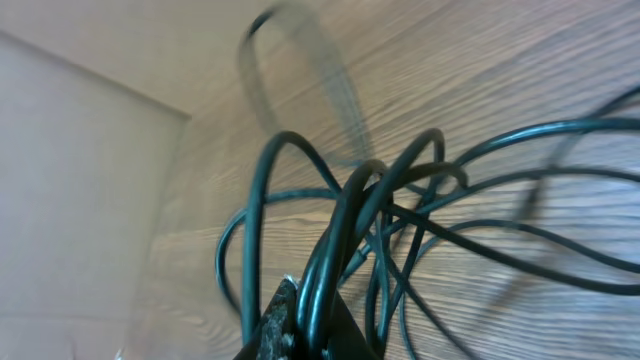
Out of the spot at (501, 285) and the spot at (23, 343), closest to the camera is the spot at (501, 285).
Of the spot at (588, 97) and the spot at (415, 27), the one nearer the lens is the spot at (588, 97).
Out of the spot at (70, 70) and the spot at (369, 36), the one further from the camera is the spot at (70, 70).
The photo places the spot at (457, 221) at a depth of 10.6 inches.
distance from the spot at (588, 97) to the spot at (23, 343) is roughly 43.5 inches
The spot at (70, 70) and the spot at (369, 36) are 34.6 inches apart.
